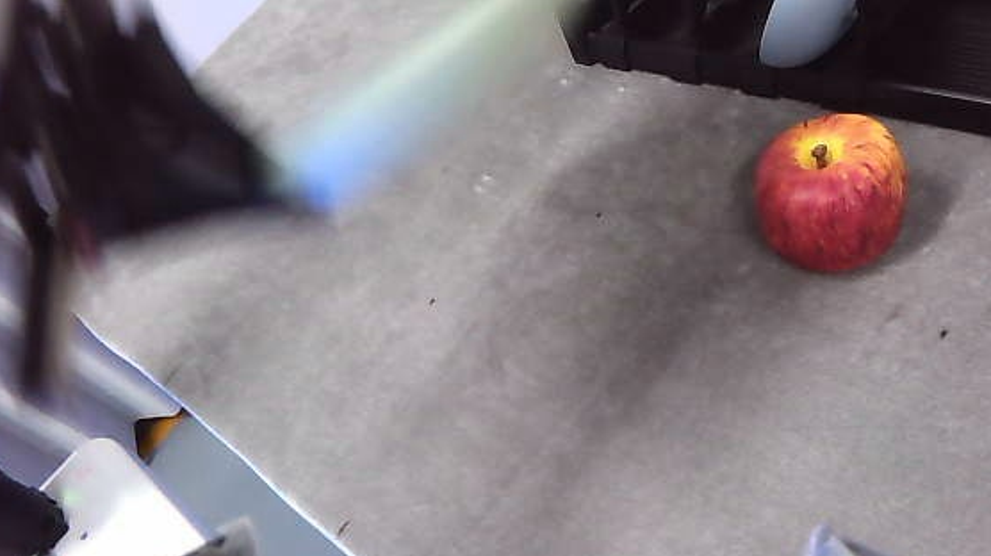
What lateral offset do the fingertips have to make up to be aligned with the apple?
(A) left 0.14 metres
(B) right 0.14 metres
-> B
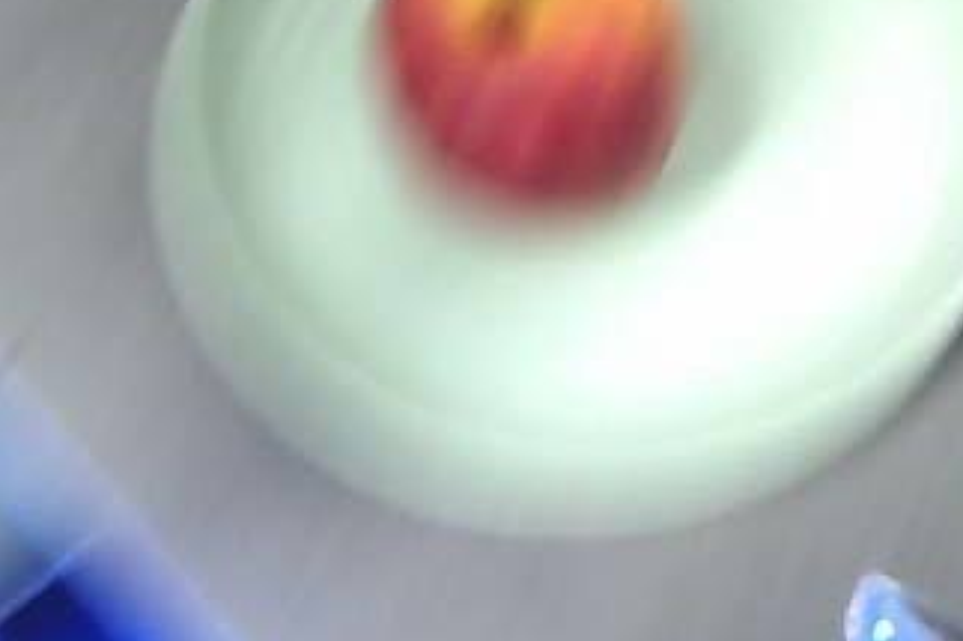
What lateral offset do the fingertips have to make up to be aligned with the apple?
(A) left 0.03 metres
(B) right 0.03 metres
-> B
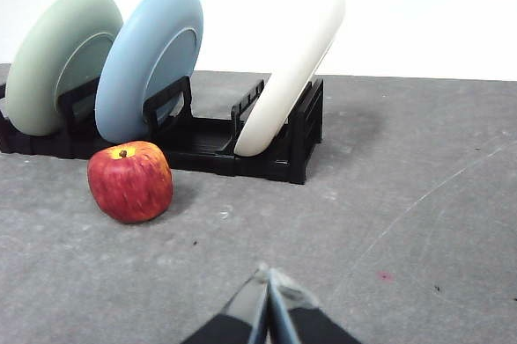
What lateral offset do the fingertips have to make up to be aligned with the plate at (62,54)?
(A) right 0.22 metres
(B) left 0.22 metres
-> B
